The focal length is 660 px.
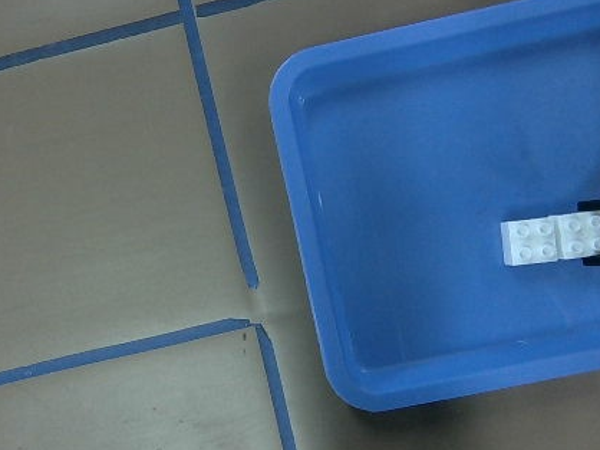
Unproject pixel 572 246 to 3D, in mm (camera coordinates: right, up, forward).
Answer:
(193, -16, 489)

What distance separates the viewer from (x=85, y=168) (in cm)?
51.2

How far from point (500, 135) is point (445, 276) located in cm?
11.3

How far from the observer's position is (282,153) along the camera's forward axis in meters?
0.48

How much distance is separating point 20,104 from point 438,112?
0.32 meters

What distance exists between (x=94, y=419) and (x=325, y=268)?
0.22m

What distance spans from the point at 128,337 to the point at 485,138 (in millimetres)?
313

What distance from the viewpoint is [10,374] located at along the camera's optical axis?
50.8cm

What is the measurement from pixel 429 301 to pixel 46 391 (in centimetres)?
30.7

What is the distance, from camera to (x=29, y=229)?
1.674 feet

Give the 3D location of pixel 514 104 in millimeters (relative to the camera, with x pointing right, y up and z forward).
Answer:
(160, 90, 515)

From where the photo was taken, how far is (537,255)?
19.36 inches

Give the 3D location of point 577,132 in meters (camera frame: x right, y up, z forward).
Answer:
(0.207, 0.068, 0.515)

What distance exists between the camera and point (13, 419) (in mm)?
507

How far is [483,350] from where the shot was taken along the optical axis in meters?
0.51

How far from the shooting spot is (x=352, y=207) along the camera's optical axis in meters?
0.51

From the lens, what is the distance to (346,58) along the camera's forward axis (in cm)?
48.7

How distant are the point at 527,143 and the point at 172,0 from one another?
0.29m
